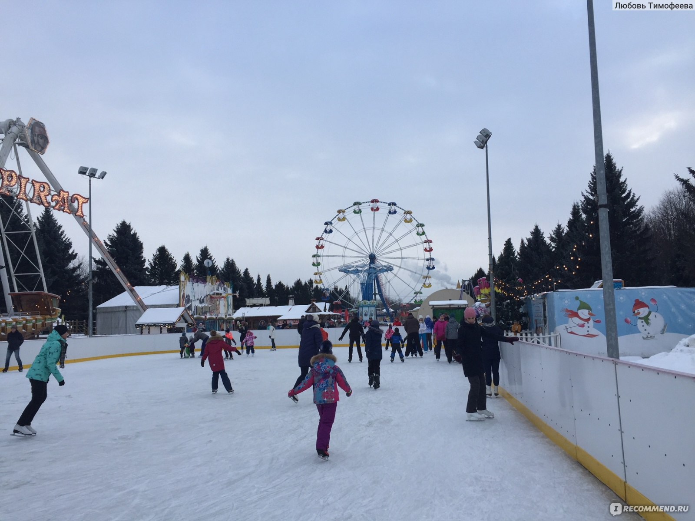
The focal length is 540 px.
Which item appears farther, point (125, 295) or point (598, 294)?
point (125, 295)

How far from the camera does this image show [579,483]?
15.8 feet

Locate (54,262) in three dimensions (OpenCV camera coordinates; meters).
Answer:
(-28.82, 0.19, 53.56)

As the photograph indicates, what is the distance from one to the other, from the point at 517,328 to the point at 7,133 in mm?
28020

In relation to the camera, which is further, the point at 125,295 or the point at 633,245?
the point at 125,295

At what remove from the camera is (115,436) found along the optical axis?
7.61 metres

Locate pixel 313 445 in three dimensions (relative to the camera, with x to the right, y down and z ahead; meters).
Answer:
(-0.41, 2.25, 6.63)

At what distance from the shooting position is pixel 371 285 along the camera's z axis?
43156 mm

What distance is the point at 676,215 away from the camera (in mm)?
42188

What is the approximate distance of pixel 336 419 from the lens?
27.0ft

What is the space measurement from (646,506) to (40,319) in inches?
1094

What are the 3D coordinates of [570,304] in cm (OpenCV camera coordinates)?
(778, 152, 1894)

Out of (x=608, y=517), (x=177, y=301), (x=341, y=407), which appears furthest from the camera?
(x=177, y=301)

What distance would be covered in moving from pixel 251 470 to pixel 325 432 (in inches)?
34.0

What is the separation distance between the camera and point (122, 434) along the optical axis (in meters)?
7.78

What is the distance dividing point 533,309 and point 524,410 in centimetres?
1511

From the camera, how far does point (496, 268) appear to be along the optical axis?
27109mm

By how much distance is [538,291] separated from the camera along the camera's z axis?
109 ft

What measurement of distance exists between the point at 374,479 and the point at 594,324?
52.2ft

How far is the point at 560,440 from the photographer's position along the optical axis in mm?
6227

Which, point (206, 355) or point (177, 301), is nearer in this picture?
point (206, 355)

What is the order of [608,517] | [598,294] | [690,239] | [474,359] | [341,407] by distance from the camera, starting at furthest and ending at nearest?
[690,239] → [598,294] → [341,407] → [474,359] → [608,517]

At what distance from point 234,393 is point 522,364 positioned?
6206 millimetres
